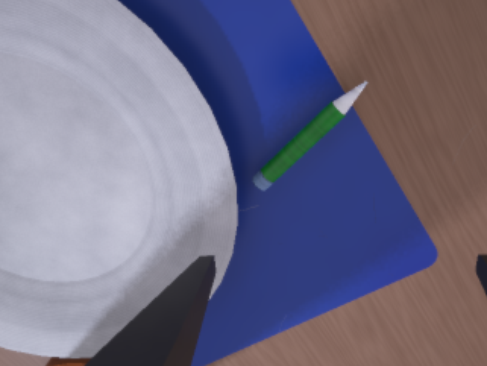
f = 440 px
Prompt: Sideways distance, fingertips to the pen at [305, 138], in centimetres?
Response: left 1.5 centimetres

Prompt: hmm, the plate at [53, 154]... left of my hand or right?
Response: left

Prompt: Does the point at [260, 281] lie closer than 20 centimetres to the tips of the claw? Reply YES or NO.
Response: YES

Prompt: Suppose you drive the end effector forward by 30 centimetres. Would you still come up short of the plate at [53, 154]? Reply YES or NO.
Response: NO

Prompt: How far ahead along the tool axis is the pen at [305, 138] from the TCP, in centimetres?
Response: approximately 10.7 centimetres

